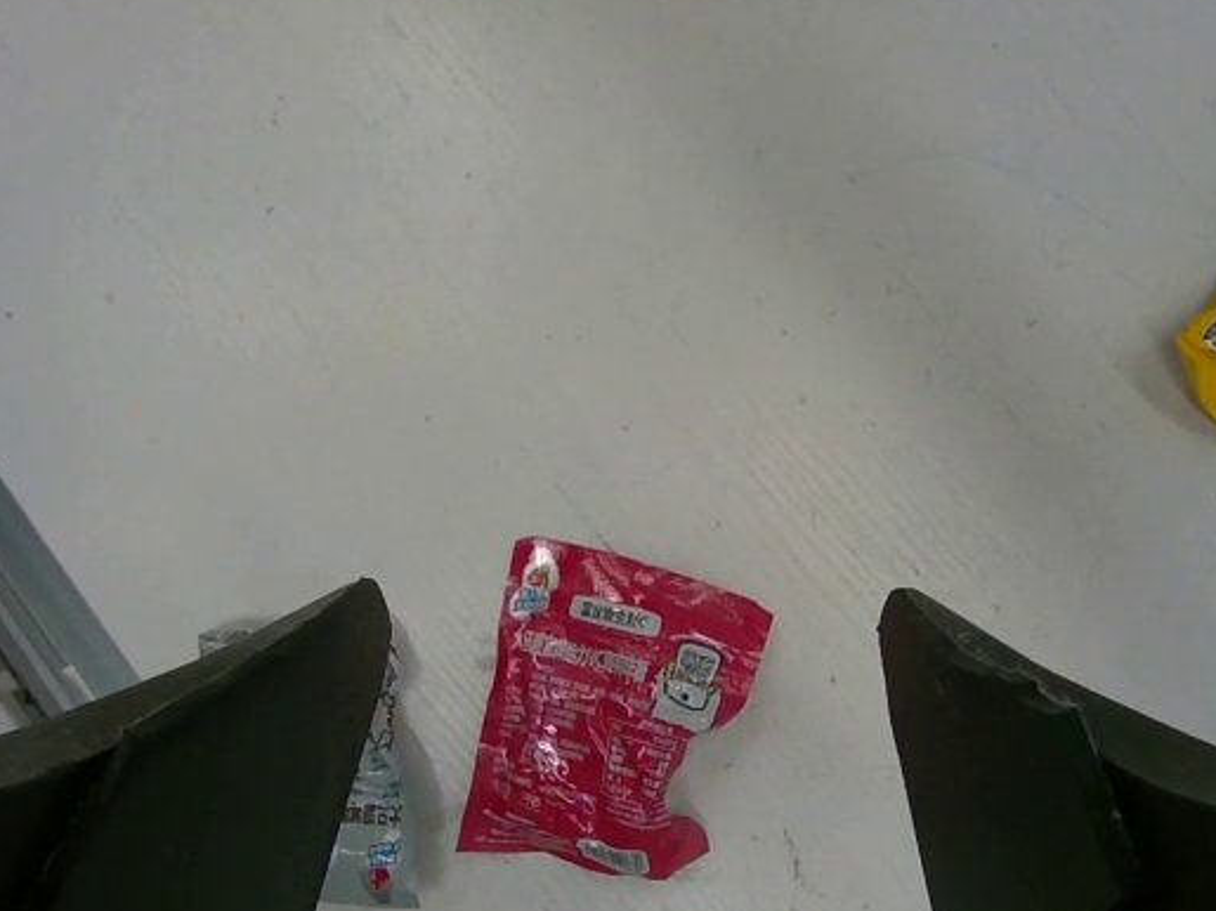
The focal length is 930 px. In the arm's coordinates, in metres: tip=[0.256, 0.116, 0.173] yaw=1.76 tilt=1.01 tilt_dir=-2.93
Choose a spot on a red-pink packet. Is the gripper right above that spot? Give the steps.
Red-pink packet: pixel (605, 709)
Going straight down, the gripper lands at: (672, 613)
Offset right in the picture ≈ -0.021 m
Offset up in the picture ≈ -0.030 m
Picture right, in the arm's axes = (cos(yaw), sin(yaw)) = (cos(1.76), sin(1.76)) = (-0.188, 0.982)
Picture up, in the arm's axes = (-sin(yaw), cos(yaw)) = (-0.982, -0.188)
Move = offset right * picture right + offset up * picture up = -0.021 * (-0.188, 0.982) + (-0.030) * (-0.982, -0.188) = (0.033, -0.015) m
Target = tip + move = (0.256, 0.116) + (0.033, -0.015) = (0.289, 0.101) m
Length of the move = sqrt(0.033^2 + (-0.015)^2) = 0.036 m
Lined up (within 0.02 m)? 0.036 >= 0.02, so no
